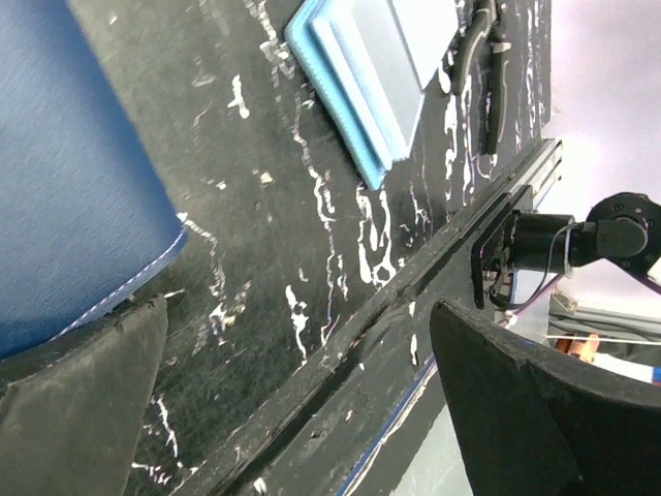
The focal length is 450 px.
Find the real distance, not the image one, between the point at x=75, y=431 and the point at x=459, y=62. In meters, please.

0.351

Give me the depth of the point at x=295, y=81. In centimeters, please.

20.4

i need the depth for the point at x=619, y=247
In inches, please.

16.4

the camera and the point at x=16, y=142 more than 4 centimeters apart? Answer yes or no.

yes

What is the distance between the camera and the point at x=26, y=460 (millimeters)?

71

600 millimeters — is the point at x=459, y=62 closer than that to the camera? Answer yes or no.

yes

